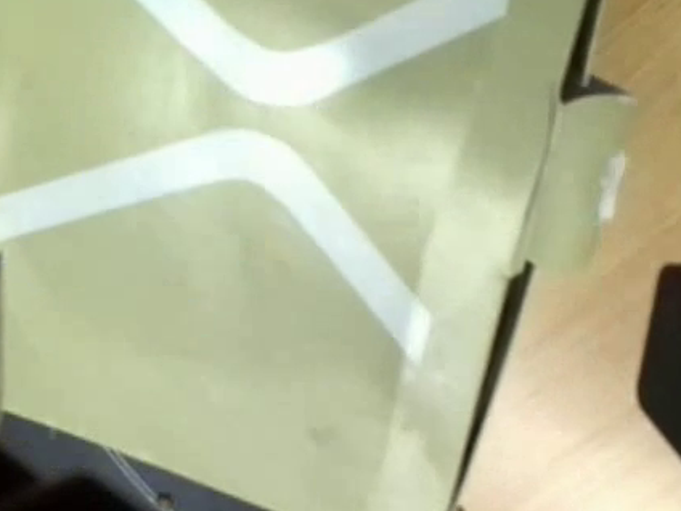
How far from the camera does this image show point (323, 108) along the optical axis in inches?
8.13

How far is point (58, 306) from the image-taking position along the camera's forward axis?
234 mm

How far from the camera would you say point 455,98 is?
200mm

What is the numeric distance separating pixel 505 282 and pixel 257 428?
5.6 cm

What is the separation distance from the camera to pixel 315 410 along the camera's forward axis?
0.225 metres

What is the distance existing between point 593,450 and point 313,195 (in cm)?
20.5

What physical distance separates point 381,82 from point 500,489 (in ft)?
0.740

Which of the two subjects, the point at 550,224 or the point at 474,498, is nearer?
the point at 550,224

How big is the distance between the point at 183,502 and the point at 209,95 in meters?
0.258

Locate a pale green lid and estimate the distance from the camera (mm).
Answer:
(207, 315), 225 mm

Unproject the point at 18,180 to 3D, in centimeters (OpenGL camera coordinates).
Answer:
(-6.4, 1.5, -22.8)

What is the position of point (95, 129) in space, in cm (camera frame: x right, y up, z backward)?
(-4.6, 2.4, -22.0)

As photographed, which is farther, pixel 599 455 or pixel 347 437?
pixel 599 455

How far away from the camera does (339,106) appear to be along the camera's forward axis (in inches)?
8.10

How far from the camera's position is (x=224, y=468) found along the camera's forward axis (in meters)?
0.234

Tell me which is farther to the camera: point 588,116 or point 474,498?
point 474,498

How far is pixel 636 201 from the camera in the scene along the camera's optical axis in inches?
14.27

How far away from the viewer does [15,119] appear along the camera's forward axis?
0.738 ft
